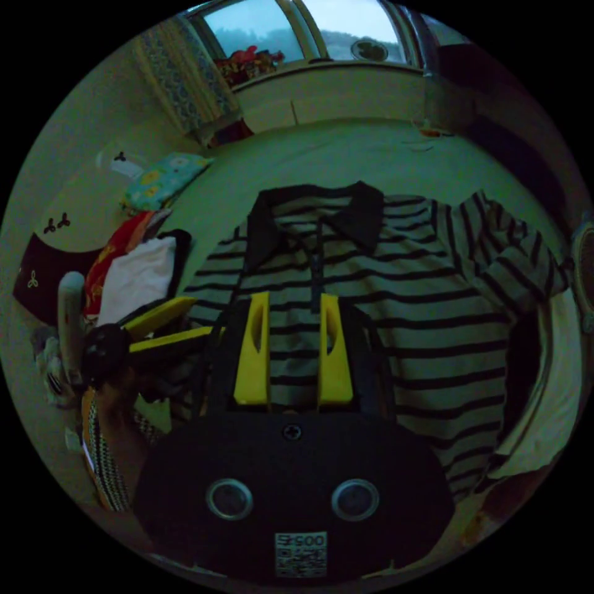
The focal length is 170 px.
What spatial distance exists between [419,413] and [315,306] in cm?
23.3

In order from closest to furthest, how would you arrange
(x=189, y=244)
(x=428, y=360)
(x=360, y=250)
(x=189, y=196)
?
(x=428, y=360) < (x=360, y=250) < (x=189, y=244) < (x=189, y=196)

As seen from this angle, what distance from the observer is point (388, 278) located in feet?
0.890

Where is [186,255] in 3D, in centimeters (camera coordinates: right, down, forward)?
(-34.6, -14.0, 46.3)

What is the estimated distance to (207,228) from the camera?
0.508m

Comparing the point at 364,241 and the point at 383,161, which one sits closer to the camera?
the point at 364,241

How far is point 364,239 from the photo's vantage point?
300mm

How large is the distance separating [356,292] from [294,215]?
0.233 m

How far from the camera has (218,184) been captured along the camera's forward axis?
2.234 ft

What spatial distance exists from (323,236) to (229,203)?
1.420 feet

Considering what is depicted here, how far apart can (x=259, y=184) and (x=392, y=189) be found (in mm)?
463

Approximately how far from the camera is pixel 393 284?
0.875ft

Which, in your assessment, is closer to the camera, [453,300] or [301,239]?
[453,300]

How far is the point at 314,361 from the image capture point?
9.98 inches

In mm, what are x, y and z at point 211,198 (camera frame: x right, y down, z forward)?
(-373, -439, 620)

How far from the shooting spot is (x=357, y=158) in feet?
1.700

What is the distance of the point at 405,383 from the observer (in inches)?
8.15

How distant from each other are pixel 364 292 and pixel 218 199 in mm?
672

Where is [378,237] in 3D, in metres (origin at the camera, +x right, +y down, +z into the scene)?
(0.156, -0.125, 0.307)

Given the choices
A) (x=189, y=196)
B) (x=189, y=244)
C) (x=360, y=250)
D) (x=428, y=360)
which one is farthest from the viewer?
(x=189, y=196)

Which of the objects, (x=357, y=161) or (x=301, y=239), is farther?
(x=357, y=161)

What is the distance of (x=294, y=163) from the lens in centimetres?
58.8

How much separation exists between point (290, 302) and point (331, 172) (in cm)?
49.9
